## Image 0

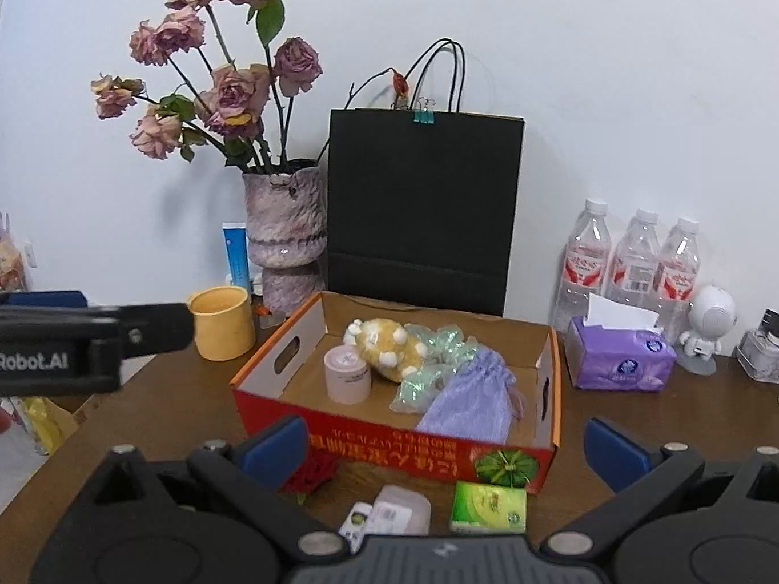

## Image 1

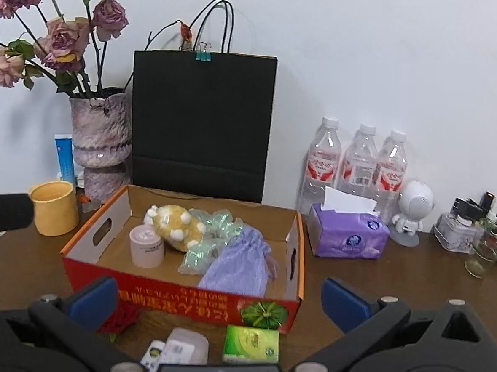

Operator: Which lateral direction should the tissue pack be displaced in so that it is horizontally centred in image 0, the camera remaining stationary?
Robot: Left.
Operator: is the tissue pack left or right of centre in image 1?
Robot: Right.
